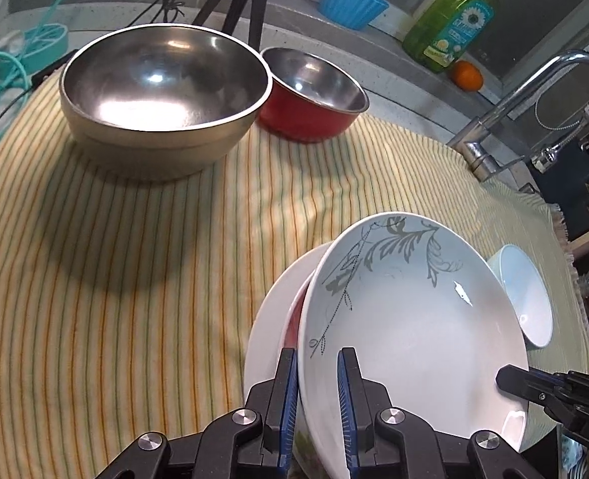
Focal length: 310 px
How far away from the viewer does the faucet near 502,109 sit? Use cm.
Answer: Close to 35.9 centimeters.
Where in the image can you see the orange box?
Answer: The camera can't see the orange box from here.
Give the pixel coordinates of the striped cloth.
Answer: 98,269
What's the camera's distance to the point at 357,219? Use cm.
Answer: 26.4 centimeters or so.
Do you see a large steel bowl anywhere? True or false?
Answer: True.
